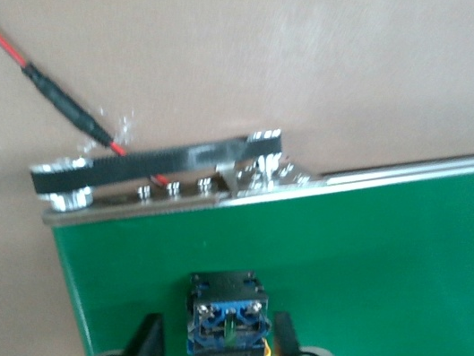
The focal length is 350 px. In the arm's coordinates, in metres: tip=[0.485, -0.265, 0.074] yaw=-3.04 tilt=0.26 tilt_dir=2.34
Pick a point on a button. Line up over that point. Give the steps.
Button: pixel (228, 325)
Going straight down, the gripper lands at: (218, 330)
Gap right in the picture ≈ 0.003 m
Gap up in the picture ≈ 0.017 m
Picture right, in the arm's axes = (cos(yaw), sin(yaw)) = (cos(-3.04), sin(-3.04)) = (-0.995, -0.101)
Picture up, in the arm's axes = (-sin(yaw), cos(yaw)) = (0.101, -0.995)
Move = gap right · picture right + gap up · picture up = 0.003 · (-0.995, -0.101) + 0.017 · (0.101, -0.995) = (-0.001, -0.017) m
New position = tip + move = (0.485, -0.265) + (-0.001, -0.017) = (0.484, -0.282) m
Length of the move = √((-0.001)² + (-0.017)²) = 0.017 m
Lined up before the move (within 0.02 m)? 0.017 < 0.02, so yes
